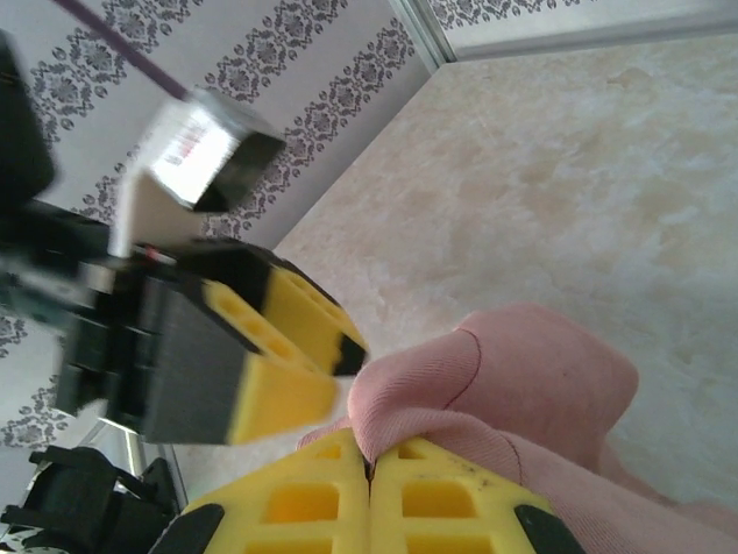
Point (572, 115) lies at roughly 19.7 in from the camera.
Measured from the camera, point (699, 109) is 15.9 in away.
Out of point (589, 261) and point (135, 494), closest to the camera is point (589, 261).
